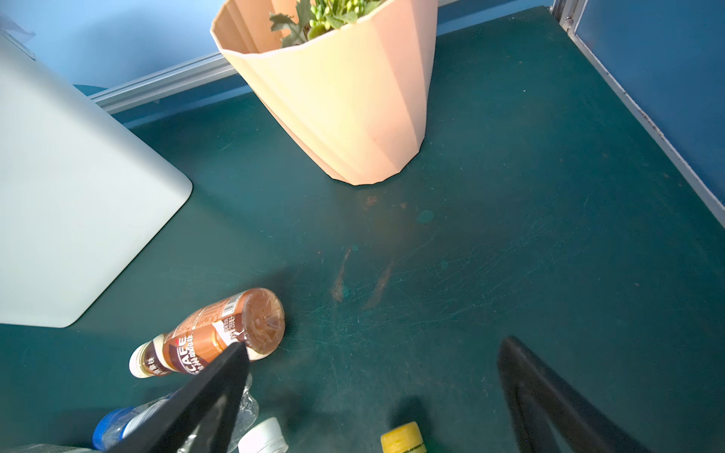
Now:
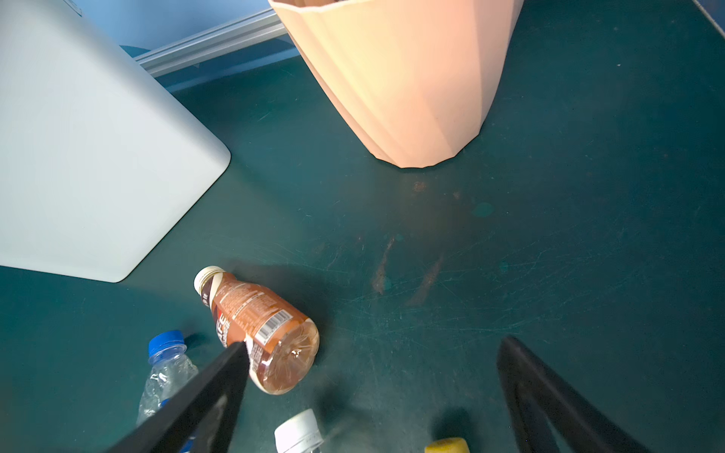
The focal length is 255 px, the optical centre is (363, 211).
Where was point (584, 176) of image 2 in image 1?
[503, 181]
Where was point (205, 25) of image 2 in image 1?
[164, 64]
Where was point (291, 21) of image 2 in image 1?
[239, 65]
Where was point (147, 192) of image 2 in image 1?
[102, 226]
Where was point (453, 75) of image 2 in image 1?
[381, 104]
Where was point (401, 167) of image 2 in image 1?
[354, 184]
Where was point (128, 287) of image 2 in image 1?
[79, 330]
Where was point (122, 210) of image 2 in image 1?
[74, 246]
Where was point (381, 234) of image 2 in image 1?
[338, 247]
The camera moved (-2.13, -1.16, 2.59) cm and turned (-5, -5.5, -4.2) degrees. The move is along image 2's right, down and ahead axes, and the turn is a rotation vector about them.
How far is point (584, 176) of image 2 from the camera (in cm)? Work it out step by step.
Match in image 1: (503, 181)
Lens distortion: small
Without the rotation = (503, 181) rotated by (5, 5.5, 4.2) degrees = (542, 168)
Shift in x = 542 - 584 = -42 px
Pixels from centre = 542 - 363 = 179 px
Depth = (focal length * move right - pixels from centre * move ahead) / shift = (255 * (-2.13) - 179 * 2.59) / (-42) = (-543.15 - 463.61) / (-42) = -1006.76 / (-42) = 24.0 cm
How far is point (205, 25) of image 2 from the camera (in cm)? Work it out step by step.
Match in image 1: (164, 64)
Lens distortion: small, but non-square pixels can throw off triangulation
Depth by eye ≈ 43.8 cm
